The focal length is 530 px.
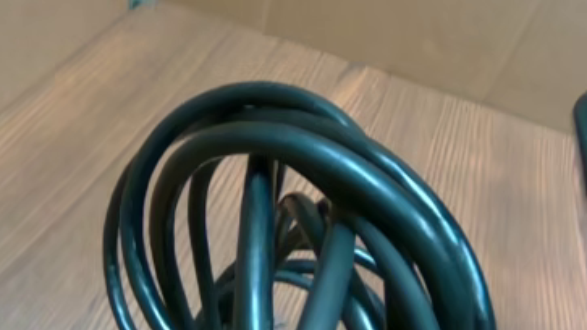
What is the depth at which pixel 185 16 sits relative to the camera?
2.948 feet

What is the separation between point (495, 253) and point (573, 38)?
1.114 feet

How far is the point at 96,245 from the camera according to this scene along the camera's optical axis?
0.546 metres

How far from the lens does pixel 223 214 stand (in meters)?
0.607

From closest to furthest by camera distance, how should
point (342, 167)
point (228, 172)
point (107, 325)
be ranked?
point (342, 167), point (107, 325), point (228, 172)

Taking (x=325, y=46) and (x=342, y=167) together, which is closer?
(x=342, y=167)

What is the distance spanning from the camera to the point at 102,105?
0.702 meters

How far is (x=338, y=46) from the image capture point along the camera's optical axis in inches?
34.62

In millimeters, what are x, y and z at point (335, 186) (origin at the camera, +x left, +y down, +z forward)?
(-8, 4, 97)

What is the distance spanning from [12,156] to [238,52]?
38.5 cm

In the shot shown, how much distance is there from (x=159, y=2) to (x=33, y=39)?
0.964 feet

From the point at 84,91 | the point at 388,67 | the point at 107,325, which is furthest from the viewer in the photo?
the point at 388,67

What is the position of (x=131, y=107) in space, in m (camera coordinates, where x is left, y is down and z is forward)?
(0.222, -0.078, 0.710)

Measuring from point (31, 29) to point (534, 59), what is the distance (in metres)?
0.705

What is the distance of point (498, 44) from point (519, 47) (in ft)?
0.096

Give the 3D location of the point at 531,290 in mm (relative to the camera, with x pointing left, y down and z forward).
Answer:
(-271, 144, 614)

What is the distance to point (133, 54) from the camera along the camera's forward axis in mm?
796

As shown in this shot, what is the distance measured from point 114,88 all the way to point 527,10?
1.938 feet

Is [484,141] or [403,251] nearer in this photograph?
[403,251]

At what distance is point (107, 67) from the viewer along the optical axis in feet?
2.507

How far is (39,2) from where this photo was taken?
26.02 inches

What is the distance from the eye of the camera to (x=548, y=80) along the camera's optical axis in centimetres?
80.8

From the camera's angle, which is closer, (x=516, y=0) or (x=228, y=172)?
(x=228, y=172)
